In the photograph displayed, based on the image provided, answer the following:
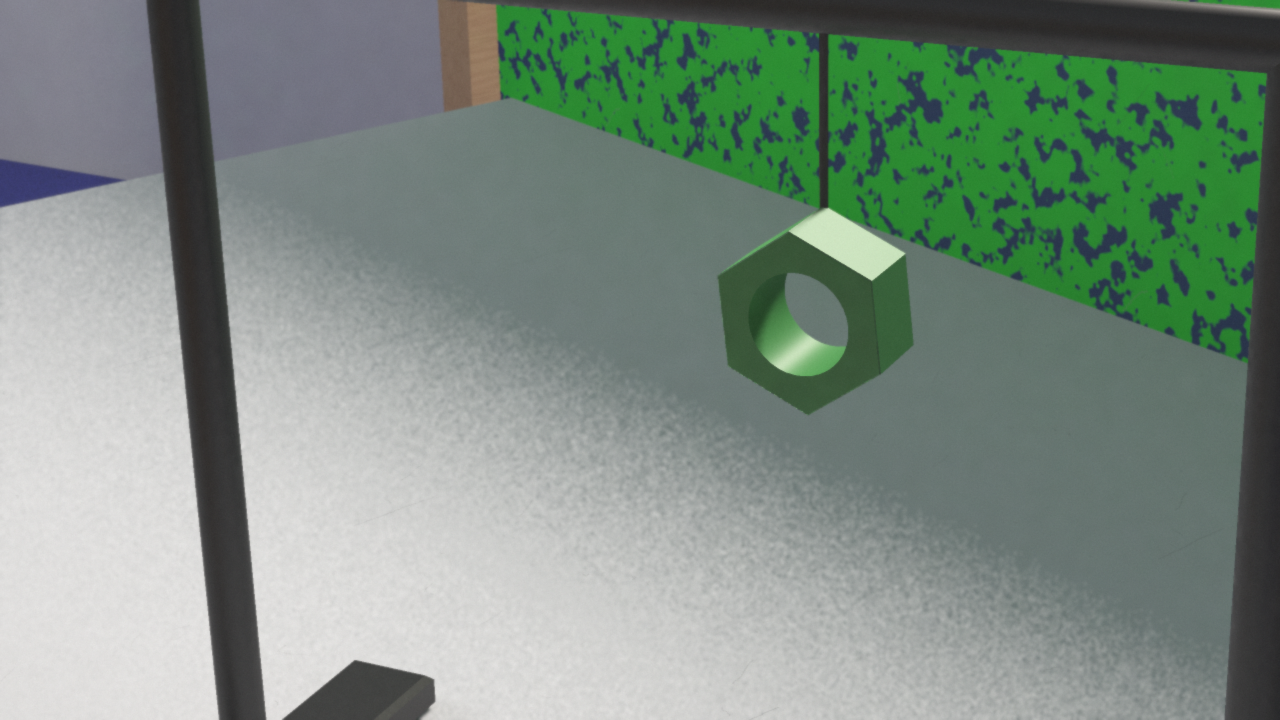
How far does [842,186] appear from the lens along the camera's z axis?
123.3 cm

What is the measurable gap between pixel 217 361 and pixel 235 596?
7.0 centimetres

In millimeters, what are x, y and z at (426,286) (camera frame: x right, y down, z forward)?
(-99, -34, 1160)

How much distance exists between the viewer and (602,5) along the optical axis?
579mm

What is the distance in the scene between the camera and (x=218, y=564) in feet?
2.271

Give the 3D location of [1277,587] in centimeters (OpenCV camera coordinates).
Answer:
(14.1, 5.0, 55.4)

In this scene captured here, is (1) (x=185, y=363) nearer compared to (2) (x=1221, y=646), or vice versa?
(1) (x=185, y=363)

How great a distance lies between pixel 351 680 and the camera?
783 mm

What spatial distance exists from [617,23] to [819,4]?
2.663 ft

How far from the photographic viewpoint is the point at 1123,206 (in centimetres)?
108.0

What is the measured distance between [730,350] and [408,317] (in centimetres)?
55.8

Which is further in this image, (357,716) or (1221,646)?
(1221,646)

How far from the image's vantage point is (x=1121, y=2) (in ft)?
1.731

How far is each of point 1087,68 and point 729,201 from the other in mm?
245

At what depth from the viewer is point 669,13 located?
573 millimetres

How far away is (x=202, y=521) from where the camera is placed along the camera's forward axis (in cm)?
68.9

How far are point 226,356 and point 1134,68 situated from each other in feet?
1.684

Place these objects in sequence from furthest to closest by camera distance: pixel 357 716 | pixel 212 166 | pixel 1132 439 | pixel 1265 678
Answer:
pixel 1132 439
pixel 357 716
pixel 212 166
pixel 1265 678

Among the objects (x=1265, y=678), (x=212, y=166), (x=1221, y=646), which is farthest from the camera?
(x=1221, y=646)

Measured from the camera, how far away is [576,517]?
0.919m

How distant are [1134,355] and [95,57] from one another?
118.36 inches

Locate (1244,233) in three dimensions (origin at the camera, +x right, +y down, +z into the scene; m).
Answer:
(0.249, -0.052, 1.027)
